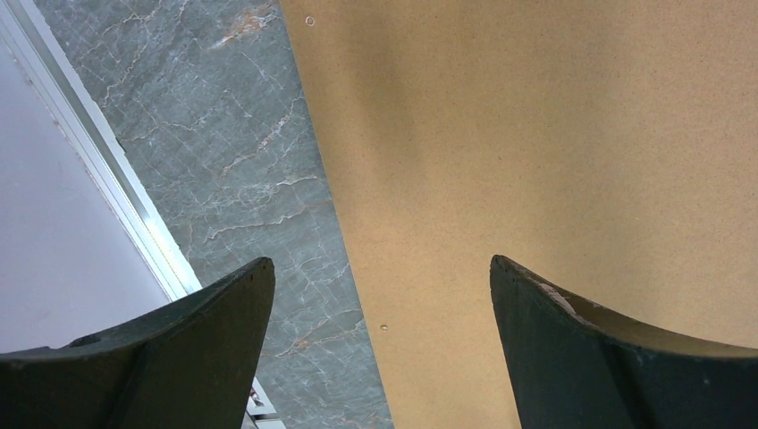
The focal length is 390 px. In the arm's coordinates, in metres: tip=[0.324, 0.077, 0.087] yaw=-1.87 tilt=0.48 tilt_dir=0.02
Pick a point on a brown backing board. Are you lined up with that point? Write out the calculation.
Brown backing board: at (535, 127)
Going straight down, the gripper lands at: (402, 193)
Gap right in the picture ≈ 0.066 m
Gap up in the picture ≈ 0.039 m
Picture right, in the arm's axes = (cos(yaw), sin(yaw)) = (cos(-1.87), sin(-1.87)) = (-0.295, -0.956)
Picture up, in the arm's axes = (-sin(yaw), cos(yaw)) = (0.956, -0.295)
Move = gap right * picture right + gap up * picture up = 0.066 * (-0.295, -0.956) + 0.039 * (0.956, -0.295) = (0.018, -0.075) m
Target = tip + move = (0.324, 0.077) + (0.018, -0.075) = (0.342, 0.002) m
Distance to move = sqrt(0.018^2 + (-0.075)^2) = 0.077 m
Lined up (within 0.02 m)? 0.077 >= 0.02, so no
